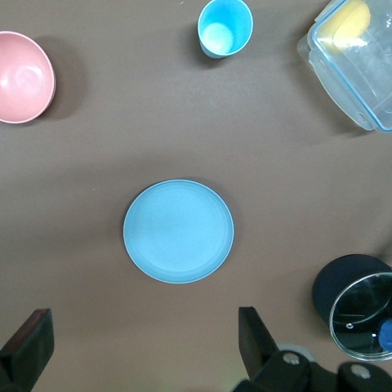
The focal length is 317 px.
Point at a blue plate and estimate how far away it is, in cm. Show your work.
Location: (178, 231)
Edges: (122, 231), (233, 231)
Apparent span = 233 - 122 = 111 px
True span ~ 20.5 cm
Depth = focal length * true span / apparent span = 317 * 20.5 / 111 = 58.5 cm
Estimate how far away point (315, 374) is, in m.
0.100
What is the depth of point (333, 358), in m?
0.650
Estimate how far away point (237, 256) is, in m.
0.605
